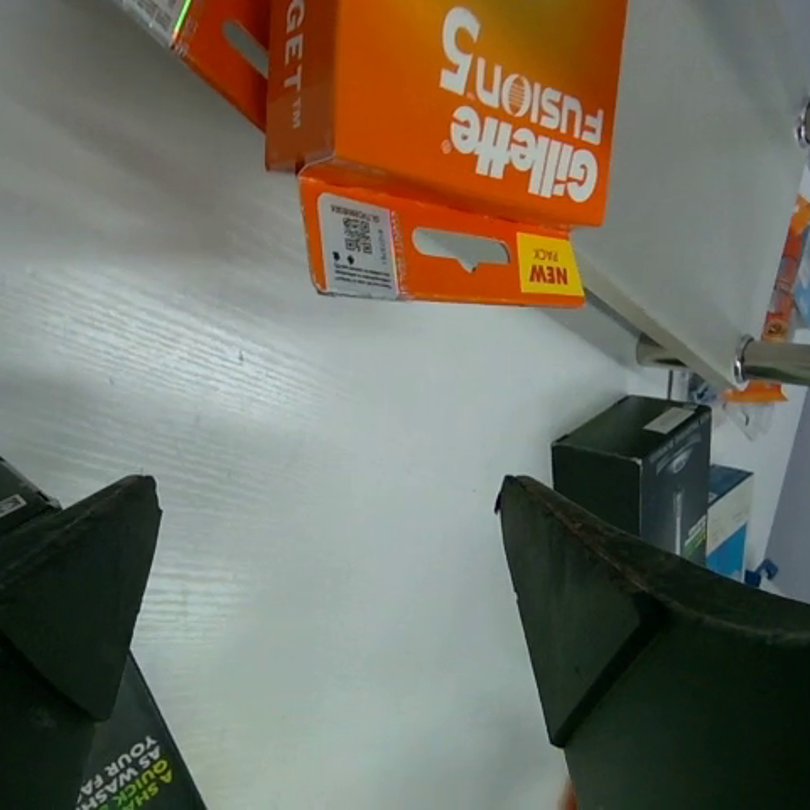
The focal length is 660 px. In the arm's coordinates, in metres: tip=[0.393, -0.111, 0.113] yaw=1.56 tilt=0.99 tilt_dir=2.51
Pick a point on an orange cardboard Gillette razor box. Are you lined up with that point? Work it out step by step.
Orange cardboard Gillette razor box: pixel (441, 127)
Going straight down, the gripper lands at: (143, 432)
Offset right in the picture ≈ 0.016 m
Offset up in the picture ≈ 0.076 m
Picture right, in the arm's axes = (cos(yaw), sin(yaw)) = (cos(1.56), sin(1.56)) = (0.011, 1.000)
Picture up, in the arm's axes = (-sin(yaw), cos(yaw)) = (-1.000, 0.011)
Move = offset right × picture right + offset up × picture up = 0.016 × (0.011, 1.000) + 0.076 × (-1.000, 0.011) = (-0.076, 0.017) m
Target = tip + move = (0.393, -0.111) + (-0.076, 0.017) = (0.317, -0.094) m
Length of the move = √((-0.076)² + 0.017²) = 0.078 m
Lined up (within 0.02 m)? 0.078 ≥ 0.02, so no
